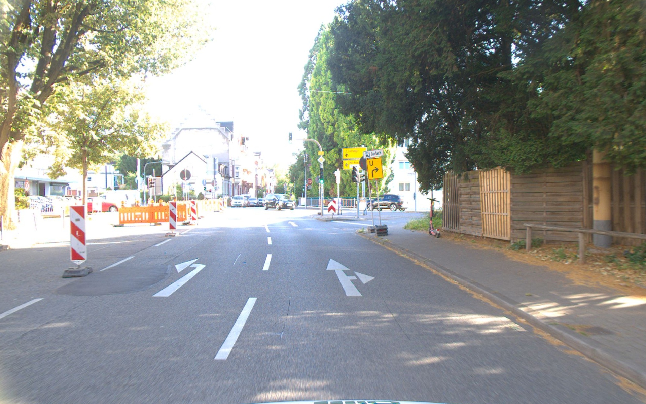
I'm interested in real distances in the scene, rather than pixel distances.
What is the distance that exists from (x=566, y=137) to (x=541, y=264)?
2.45 m

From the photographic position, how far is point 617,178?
11386mm

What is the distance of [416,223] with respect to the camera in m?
21.4

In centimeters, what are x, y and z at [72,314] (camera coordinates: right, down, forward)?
(-313, 135, 665)

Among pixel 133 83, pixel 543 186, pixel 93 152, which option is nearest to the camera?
pixel 543 186

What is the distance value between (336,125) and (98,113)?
38.9m

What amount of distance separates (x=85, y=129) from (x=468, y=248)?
2488 centimetres

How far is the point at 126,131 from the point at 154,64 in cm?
899

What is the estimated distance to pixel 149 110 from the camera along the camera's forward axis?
104ft

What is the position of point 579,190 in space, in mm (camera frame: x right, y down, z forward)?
(5556, -186, 11999)

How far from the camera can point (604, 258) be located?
983 centimetres

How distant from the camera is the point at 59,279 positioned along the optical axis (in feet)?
31.3

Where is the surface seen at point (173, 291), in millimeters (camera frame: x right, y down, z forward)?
(-2330, 1323, 8181)

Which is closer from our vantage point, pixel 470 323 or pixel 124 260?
pixel 470 323

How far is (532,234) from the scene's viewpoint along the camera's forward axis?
40.6ft

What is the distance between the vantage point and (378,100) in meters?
16.3

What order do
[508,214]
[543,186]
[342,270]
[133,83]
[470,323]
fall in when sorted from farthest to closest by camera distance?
[133,83]
[508,214]
[543,186]
[342,270]
[470,323]

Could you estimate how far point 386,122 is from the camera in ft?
52.4

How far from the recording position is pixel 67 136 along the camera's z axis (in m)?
28.2

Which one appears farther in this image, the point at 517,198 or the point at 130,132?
the point at 130,132

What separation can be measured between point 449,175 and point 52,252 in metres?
12.1

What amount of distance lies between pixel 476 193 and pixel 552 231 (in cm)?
335

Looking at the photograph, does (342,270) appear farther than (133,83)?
No
